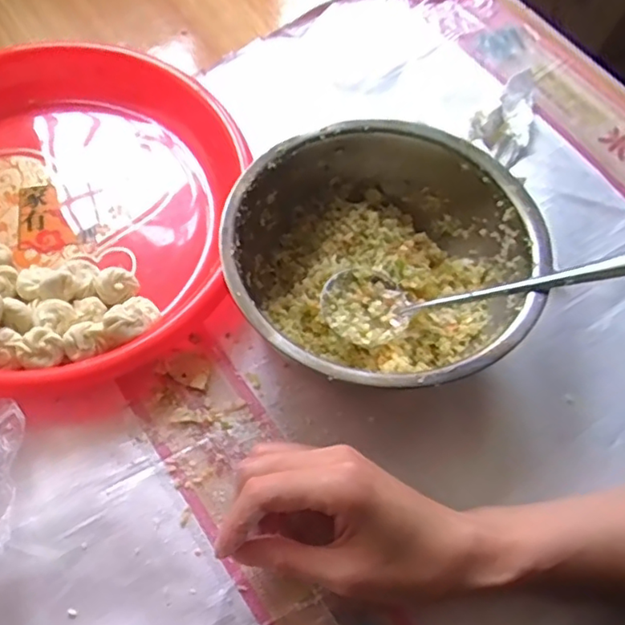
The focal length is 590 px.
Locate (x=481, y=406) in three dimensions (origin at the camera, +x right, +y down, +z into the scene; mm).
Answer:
(105, 63, 401)

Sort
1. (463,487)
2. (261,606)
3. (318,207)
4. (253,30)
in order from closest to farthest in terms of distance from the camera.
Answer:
(261,606) → (463,487) → (318,207) → (253,30)

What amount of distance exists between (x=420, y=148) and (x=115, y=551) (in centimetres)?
32.1

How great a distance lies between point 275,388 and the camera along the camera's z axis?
390 mm

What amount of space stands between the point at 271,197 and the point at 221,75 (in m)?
0.181

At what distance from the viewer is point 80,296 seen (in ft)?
1.291

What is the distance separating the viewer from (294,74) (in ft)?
1.788

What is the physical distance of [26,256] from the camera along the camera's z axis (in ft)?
1.361

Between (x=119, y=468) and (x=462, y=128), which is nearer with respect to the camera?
(x=119, y=468)

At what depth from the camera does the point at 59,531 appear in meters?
0.321

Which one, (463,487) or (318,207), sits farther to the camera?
(318,207)

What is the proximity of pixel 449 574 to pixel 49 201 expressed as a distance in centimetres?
37.5

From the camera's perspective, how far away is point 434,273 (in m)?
0.436

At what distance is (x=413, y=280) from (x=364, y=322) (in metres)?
0.050

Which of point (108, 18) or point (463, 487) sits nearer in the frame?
point (463, 487)

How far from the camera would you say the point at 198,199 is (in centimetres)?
45.4

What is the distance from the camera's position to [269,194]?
1.347ft

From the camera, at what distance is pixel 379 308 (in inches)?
15.51

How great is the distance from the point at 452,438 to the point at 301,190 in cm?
19.6

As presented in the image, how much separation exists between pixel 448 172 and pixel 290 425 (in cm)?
19.7

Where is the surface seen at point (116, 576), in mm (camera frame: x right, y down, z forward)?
(-113, 153, 315)

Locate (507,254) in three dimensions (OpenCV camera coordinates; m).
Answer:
(0.117, -0.033, 0.406)

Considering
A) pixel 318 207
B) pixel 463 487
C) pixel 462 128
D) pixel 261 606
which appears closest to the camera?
pixel 261 606
